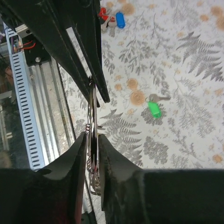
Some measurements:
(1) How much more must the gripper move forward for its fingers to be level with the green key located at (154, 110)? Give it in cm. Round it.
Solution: roughly 22 centimeters
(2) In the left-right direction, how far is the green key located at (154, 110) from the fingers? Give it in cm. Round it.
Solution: right: 15 centimeters
